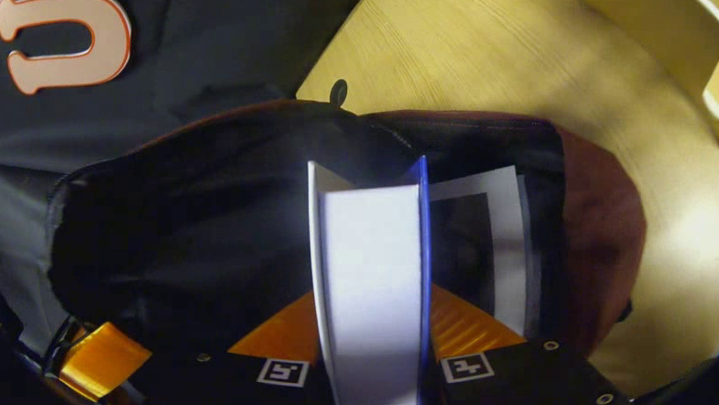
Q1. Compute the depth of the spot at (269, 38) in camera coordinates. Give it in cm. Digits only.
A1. 41

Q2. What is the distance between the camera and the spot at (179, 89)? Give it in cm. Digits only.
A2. 44

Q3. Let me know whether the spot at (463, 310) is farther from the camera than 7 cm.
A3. yes

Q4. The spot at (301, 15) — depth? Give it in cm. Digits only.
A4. 38

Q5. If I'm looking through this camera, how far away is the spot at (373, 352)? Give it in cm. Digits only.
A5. 9

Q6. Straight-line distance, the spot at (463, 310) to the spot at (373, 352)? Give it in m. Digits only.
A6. 0.04

